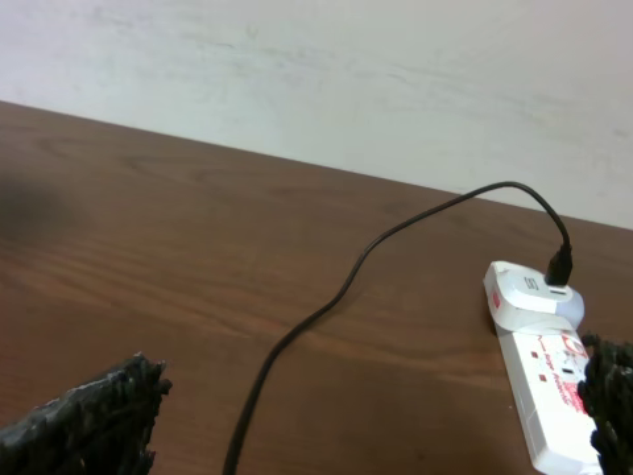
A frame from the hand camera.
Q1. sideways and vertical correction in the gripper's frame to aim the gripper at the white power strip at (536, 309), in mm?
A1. It's 133 mm right and 116 mm down in the gripper's frame.

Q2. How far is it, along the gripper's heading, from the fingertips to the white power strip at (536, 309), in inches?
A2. I'd say 8.0 in.

